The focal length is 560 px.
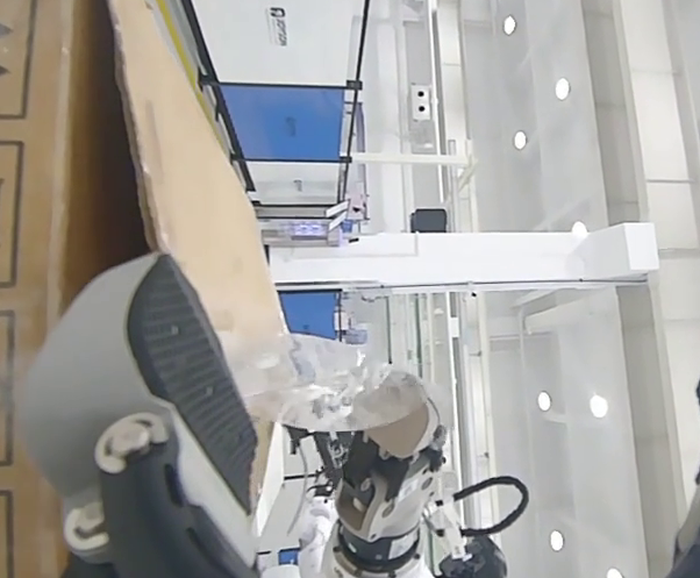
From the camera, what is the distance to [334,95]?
4307 millimetres

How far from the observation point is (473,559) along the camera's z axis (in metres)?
2.00

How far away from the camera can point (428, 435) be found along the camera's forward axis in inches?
14.15

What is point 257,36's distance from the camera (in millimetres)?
3583
